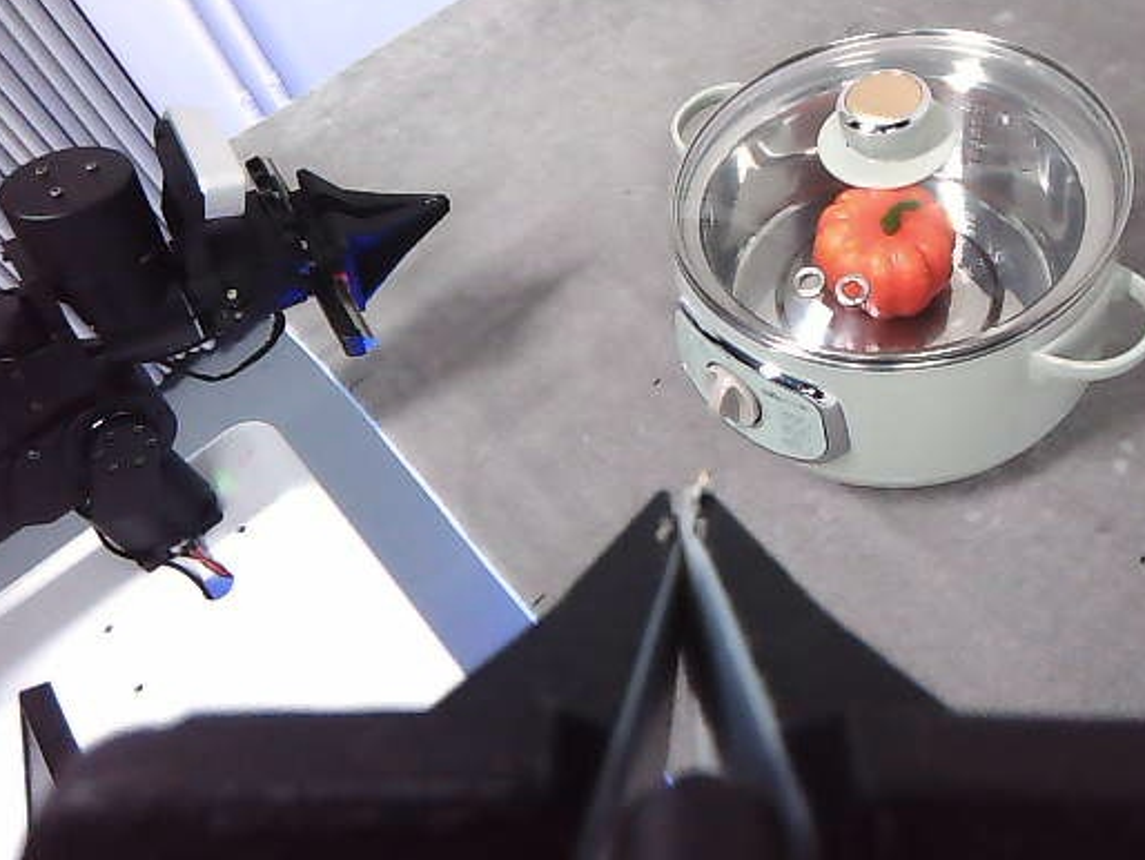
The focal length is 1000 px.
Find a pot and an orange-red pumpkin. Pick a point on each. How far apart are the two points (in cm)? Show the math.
Pot: at (934, 391), depth ≈ 47.8 cm
Orange-red pumpkin: at (887, 248), depth ≈ 55.1 cm
Gap in the image plane ≈ 7.4 cm
Depth gap = 55.1 - 47.8 = 7.3 cm
Straight-line distance = sqrt(gap in the image plane^2 + depth gap^2) = sqrt(7.4^2 + 7.3^2) = 10.4 cm
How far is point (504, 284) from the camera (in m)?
0.725
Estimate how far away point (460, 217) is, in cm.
77.5
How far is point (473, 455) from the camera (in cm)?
63.8
